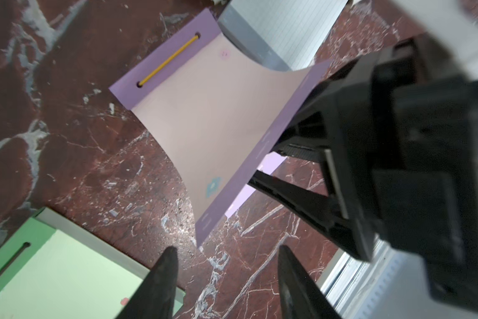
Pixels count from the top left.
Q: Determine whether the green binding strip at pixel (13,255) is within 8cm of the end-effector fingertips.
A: No.
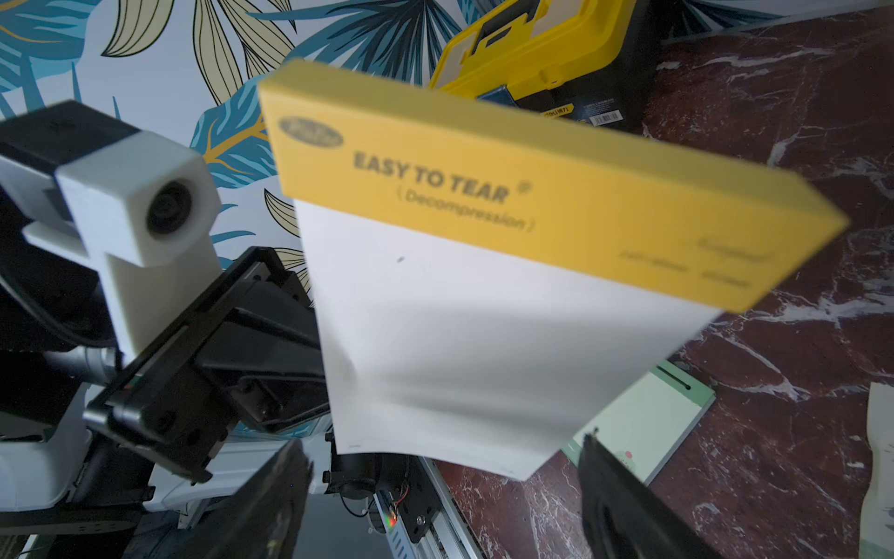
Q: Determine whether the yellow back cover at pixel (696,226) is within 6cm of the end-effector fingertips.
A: No.
